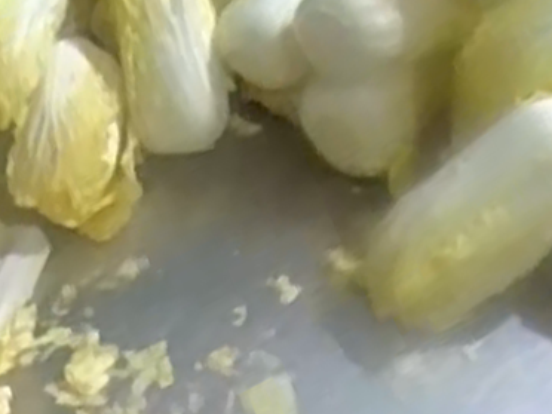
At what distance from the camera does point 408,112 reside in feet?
2.387

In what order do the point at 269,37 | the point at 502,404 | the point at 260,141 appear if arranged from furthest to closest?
the point at 260,141, the point at 269,37, the point at 502,404

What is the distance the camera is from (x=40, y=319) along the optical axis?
0.677 m

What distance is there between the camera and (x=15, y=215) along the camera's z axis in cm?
72.1

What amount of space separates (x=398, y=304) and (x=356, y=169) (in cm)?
12.1

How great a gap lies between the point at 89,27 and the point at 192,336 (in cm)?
28.2

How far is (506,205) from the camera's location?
0.651 m

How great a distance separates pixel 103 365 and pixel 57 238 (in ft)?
0.370

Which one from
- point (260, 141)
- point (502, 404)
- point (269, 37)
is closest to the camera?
point (502, 404)

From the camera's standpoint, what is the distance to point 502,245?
656 mm

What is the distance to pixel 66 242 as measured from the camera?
0.731 metres

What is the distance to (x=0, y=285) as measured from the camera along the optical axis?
0.687 metres

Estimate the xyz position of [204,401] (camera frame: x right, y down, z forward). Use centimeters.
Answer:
(-4.0, 10.7, 64.4)

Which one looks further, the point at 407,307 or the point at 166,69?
the point at 166,69

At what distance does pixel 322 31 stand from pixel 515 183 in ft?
0.485

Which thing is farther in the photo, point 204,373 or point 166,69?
point 166,69

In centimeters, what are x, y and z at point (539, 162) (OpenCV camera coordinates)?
(14.4, -2.5, 64.7)

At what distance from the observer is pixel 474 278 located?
2.166ft

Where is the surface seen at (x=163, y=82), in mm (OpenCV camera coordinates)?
(-72, -80, 735)

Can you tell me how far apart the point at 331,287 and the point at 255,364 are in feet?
0.236

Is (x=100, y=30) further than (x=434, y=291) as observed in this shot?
Yes

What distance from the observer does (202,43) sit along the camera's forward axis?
2.447 feet

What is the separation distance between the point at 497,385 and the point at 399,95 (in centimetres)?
18.3
